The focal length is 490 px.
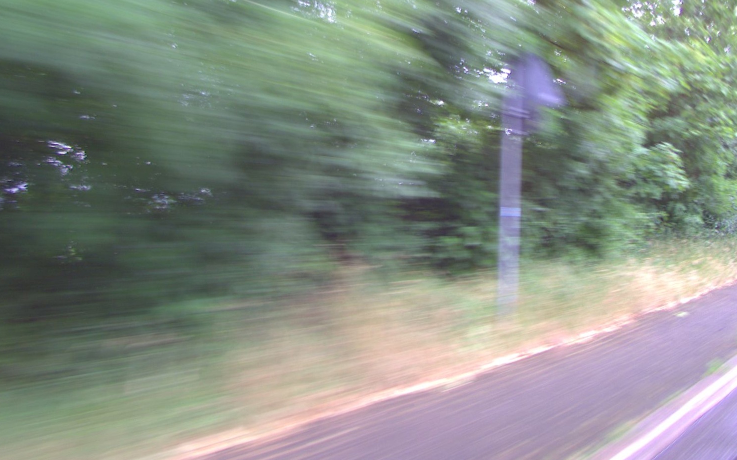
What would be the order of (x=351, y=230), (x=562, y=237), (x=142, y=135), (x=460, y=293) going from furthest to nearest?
(x=562, y=237) > (x=460, y=293) > (x=351, y=230) > (x=142, y=135)

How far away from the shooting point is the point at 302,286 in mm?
5700

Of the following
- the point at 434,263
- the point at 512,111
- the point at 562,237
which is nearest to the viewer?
the point at 512,111

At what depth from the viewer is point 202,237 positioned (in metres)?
3.82

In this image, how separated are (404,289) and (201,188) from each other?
9.94 feet

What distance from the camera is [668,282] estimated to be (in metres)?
7.81

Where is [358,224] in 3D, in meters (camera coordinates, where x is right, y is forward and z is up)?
(-0.13, 6.55, 0.07)

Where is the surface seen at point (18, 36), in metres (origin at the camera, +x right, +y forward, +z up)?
(-1.19, 1.68, 0.64)

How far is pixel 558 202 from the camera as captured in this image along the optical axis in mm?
9024

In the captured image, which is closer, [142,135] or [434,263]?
[142,135]

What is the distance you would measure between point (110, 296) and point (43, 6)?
275 centimetres

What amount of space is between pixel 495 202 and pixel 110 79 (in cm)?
650

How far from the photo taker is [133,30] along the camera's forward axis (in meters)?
1.99

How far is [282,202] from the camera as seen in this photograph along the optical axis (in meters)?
5.01

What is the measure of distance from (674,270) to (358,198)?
6003 millimetres

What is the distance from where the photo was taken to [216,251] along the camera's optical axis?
13.7 feet

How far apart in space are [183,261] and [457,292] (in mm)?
3991

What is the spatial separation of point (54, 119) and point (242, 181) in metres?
1.47

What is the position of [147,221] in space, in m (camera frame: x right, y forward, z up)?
(-1.66, 3.73, 0.07)

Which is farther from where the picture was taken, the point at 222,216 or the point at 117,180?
the point at 222,216

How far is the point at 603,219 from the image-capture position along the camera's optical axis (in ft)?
29.8

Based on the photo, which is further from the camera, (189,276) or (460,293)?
(460,293)

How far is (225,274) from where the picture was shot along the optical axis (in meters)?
4.45
